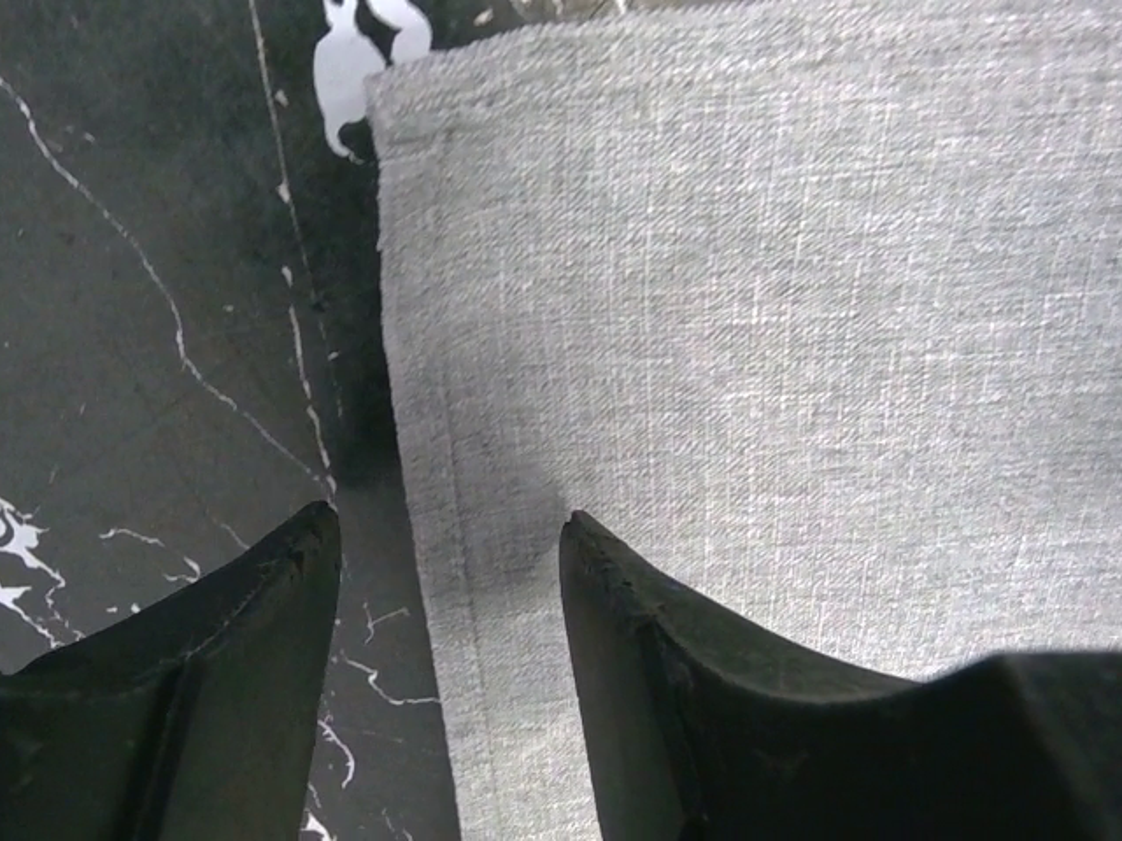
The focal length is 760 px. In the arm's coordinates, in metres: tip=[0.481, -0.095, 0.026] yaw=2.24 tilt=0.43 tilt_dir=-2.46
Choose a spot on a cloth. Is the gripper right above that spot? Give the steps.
Cloth: at (798, 235)
Spot straight below the gripper: (446, 506)
Gap right in the picture: about 0.060 m
Gap up in the picture: about 0.055 m
Picture right, in the arm's axes = (cos(yaw), sin(yaw)) = (cos(2.24), sin(2.24)) = (-0.620, 0.784)
Picture up, in the arm's axes = (-sin(yaw), cos(yaw)) = (-0.784, -0.620)
Move = gap right * picture right + gap up * picture up = 0.060 * (-0.620, 0.784) + 0.055 * (-0.784, -0.620) = (-0.080, 0.013) m
New position = tip + move = (0.481, -0.095) + (-0.080, 0.013) = (0.401, -0.082) m
Length of the move = sqrt((-0.080)^2 + 0.013^2) = 0.081 m
Lined up (within 0.02 m)? 0.081 >= 0.02, so no
